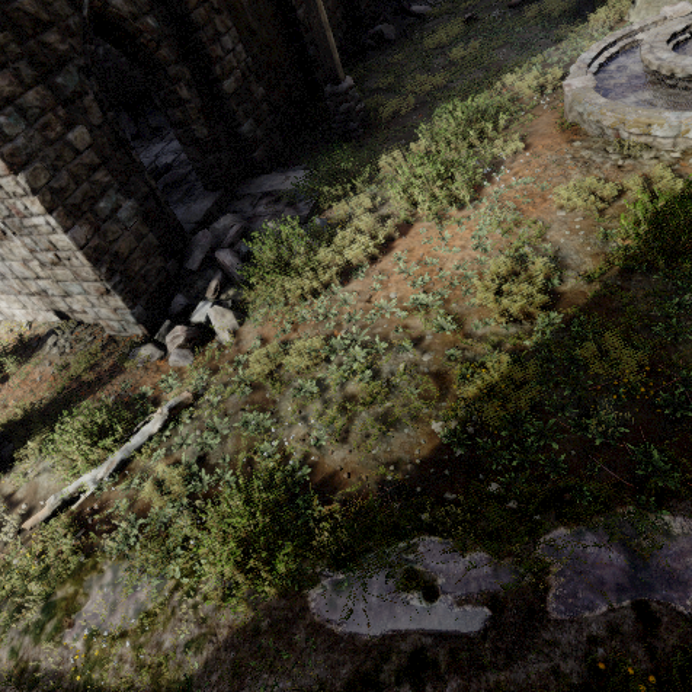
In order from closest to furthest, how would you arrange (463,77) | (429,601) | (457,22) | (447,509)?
(429,601) → (447,509) → (463,77) → (457,22)

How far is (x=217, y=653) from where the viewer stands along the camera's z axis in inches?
181

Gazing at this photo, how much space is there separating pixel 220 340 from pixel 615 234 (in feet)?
19.0

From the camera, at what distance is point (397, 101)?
37.2ft

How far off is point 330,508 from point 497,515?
1.66m

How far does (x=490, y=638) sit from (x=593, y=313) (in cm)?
361

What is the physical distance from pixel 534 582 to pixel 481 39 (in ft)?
43.9

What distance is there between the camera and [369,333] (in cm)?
652

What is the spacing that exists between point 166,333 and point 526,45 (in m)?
11.0

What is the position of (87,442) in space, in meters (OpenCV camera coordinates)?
(-3.68, 1.36, 6.52)

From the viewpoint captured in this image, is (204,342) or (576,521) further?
(204,342)

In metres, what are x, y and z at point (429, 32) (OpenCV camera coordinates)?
(2.66, -10.06, 14.30)

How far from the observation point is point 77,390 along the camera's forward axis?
7.88m

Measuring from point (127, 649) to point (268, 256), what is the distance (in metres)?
5.69

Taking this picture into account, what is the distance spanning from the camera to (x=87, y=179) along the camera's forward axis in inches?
263

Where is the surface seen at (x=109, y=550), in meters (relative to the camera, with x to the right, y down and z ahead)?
(-2.90, 2.47, 5.73)

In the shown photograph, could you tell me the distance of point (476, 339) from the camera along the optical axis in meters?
5.91

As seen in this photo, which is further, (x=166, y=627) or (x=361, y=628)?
(x=166, y=627)

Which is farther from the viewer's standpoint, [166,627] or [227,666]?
[166,627]

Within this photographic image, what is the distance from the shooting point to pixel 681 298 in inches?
212

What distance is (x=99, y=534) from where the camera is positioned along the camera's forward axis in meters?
5.93

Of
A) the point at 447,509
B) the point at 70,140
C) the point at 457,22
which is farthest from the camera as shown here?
the point at 457,22

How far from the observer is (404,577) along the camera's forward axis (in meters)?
4.48
